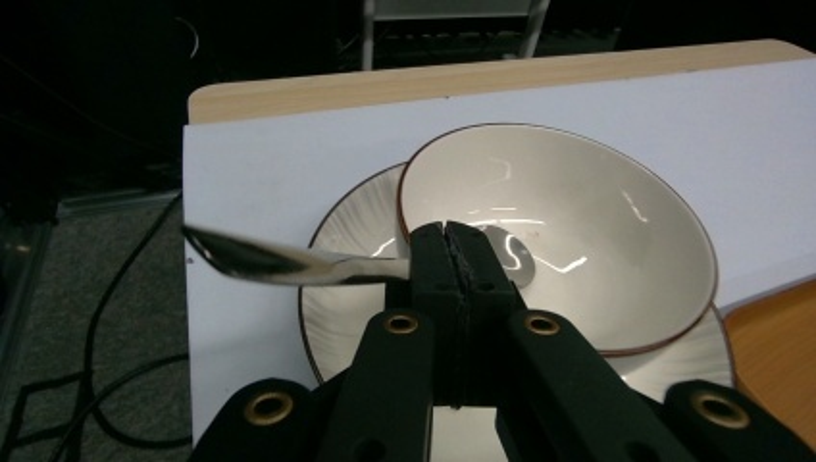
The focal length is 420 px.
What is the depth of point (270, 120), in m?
0.30
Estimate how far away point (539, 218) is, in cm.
20.1
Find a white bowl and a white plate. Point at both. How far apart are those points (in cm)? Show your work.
White bowl: at (528, 178), depth ≈ 19.5 cm
White plate: at (358, 230), depth ≈ 20.5 cm
Difference in the image plane ≈ 8.4 cm
Depth difference = 20.5 - 19.5 = 1.0 cm
Total distance = √(difference in the image plane² + depth difference²) = √(8.4² + 1.0²) = 8.5 cm
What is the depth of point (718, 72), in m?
0.44
